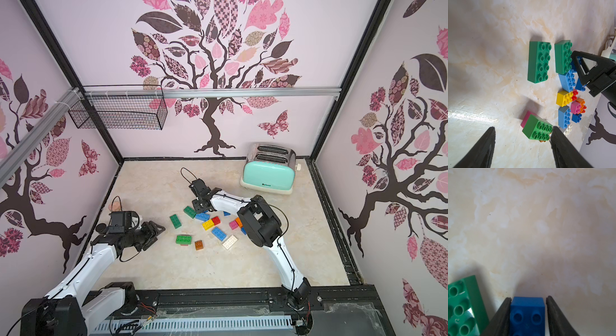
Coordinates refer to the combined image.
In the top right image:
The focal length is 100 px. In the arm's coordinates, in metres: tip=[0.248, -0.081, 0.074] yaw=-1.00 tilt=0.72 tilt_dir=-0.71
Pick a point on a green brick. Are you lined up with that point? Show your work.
Green brick: pixel (537, 129)
Where the gripper would land if it went straight down: (494, 105)
Gap right in the picture ≈ 0.055 m
Gap up in the picture ≈ -0.047 m
Picture right, in the arm's axes = (cos(yaw), sin(yaw)) = (cos(-1.00), sin(-1.00)) = (0.540, -0.841)
Picture up, in the arm's axes = (-sin(yaw), cos(yaw)) = (0.841, 0.540)
Move = gap right * picture right + gap up * picture up = 0.055 * (0.540, -0.841) + (-0.047) * (0.841, 0.540) = (-0.010, -0.072) m
New position = tip + move = (0.248, -0.081) + (-0.010, -0.072) = (0.238, -0.153) m
Length of the move = sqrt((-0.010)^2 + (-0.072)^2) = 0.073 m
Lined up (within 0.02 m)? 0.073 >= 0.02, so no
